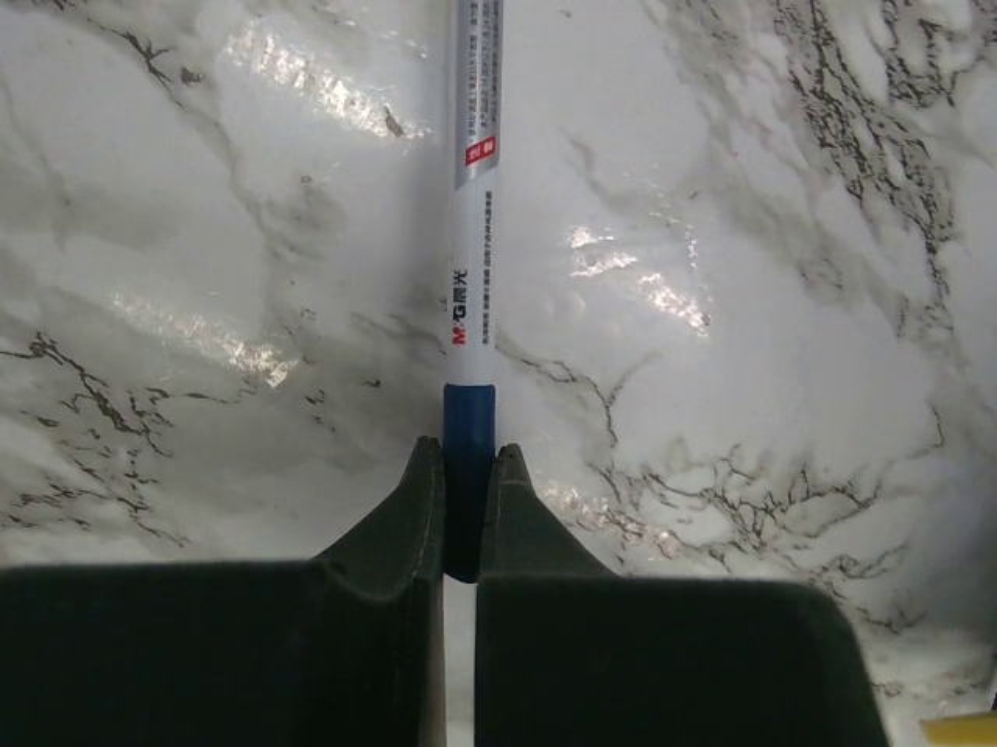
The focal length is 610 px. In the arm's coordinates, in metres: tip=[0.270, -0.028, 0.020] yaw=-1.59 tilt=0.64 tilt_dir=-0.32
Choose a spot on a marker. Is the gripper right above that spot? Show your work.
Marker: at (475, 24)
Where the gripper would land: (471, 446)
Gap right in the image ≈ 0.001 m
Gap up in the image ≈ 0.095 m
Image right, in the arm's axes = (cos(yaw), sin(yaw)) = (cos(-1.59), sin(-1.59)) = (-0.019, -1.000)
Image up, in the arm's axes = (-sin(yaw), cos(yaw)) = (1.000, -0.019)
Move = gap right × image right + gap up × image up = 0.001 × (-0.019, -1.000) + 0.095 × (1.000, -0.019) = (0.095, -0.003) m
Goal = tip + move = (0.270, -0.028) + (0.095, -0.003) = (0.365, -0.031) m
Distance to move = √(0.095² + (-0.003)²) = 0.095 m
Lined up (within 0.02 m)? 0.095 ≥ 0.02, so no
